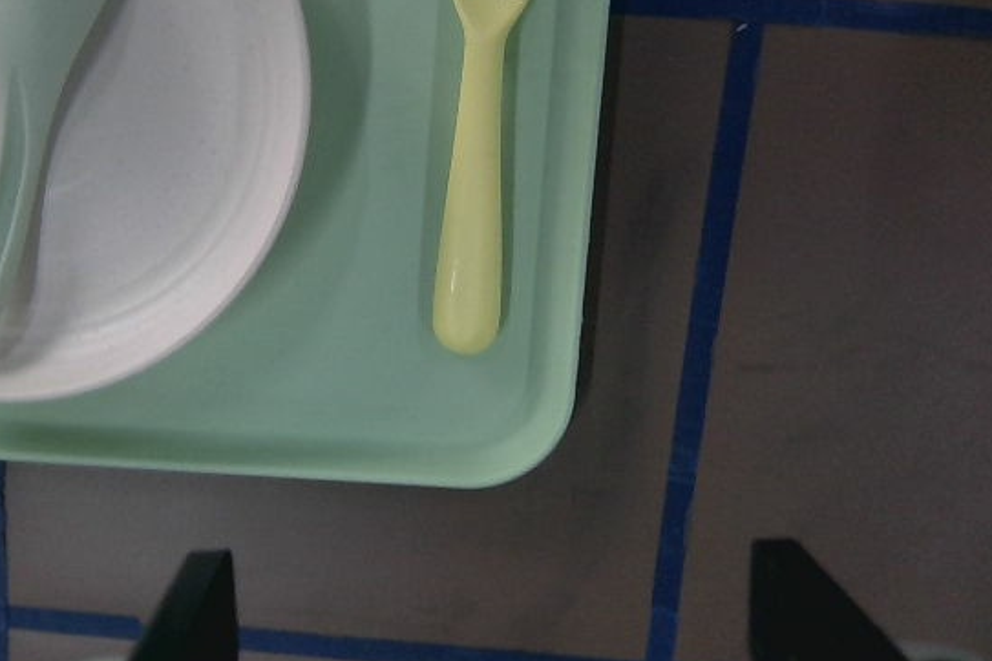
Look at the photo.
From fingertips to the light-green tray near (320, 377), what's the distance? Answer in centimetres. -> 14.0 centimeters
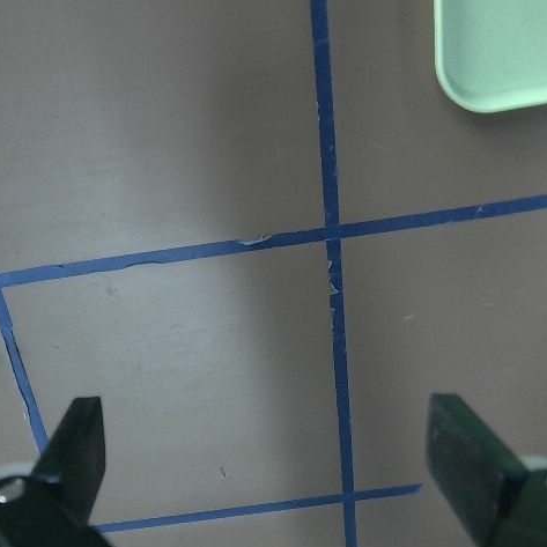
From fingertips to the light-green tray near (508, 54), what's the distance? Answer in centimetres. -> 29.2 centimeters
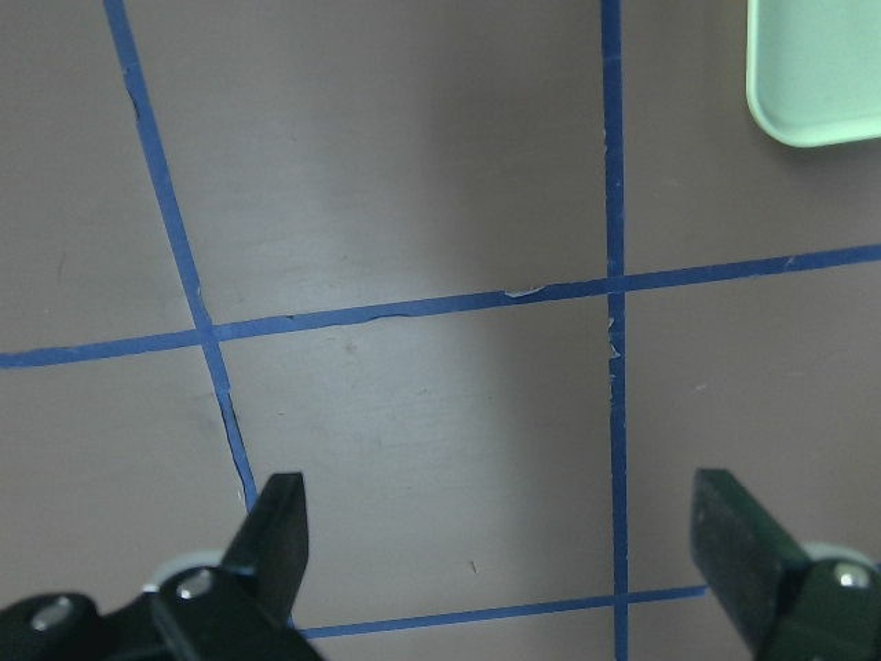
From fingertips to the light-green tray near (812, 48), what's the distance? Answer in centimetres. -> 30.1 centimeters
